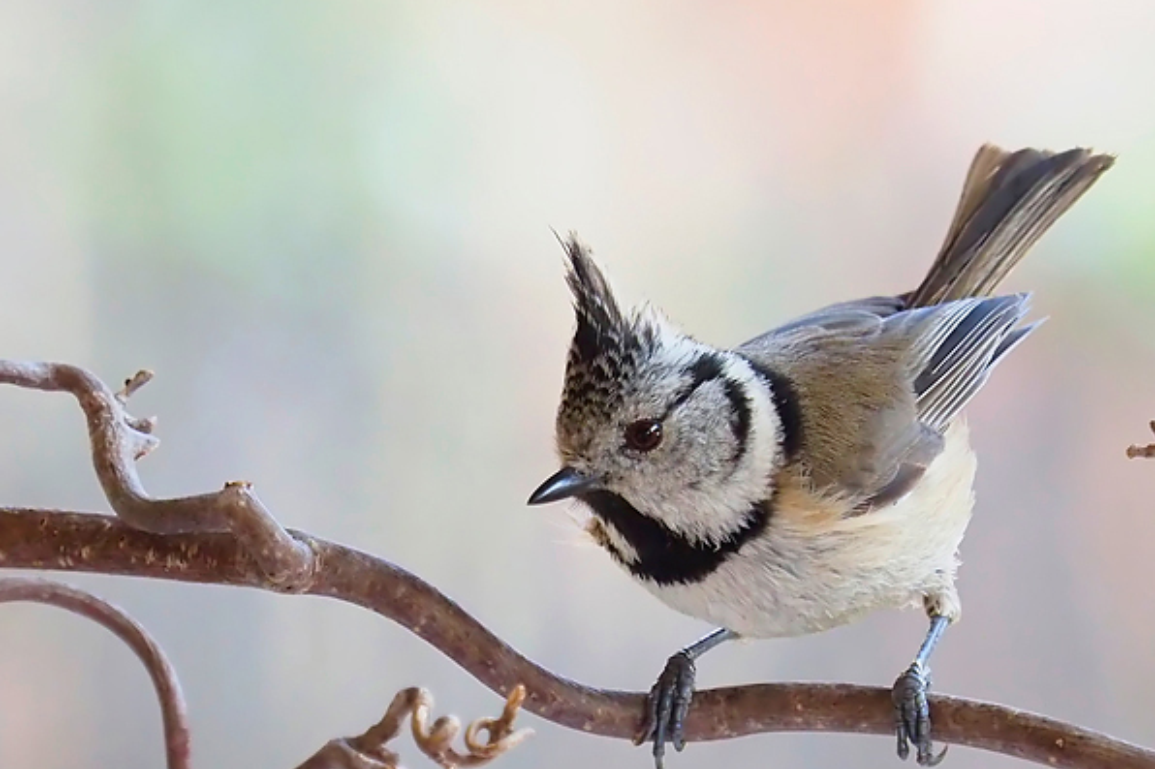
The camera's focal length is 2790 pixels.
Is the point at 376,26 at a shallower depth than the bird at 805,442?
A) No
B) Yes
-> A
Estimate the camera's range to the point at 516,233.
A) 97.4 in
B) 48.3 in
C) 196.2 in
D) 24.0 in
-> D
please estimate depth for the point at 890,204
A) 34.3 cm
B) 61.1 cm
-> B
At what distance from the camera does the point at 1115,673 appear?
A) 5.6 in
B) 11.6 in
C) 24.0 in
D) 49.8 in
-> C
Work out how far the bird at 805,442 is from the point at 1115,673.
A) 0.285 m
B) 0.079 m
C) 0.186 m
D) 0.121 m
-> C
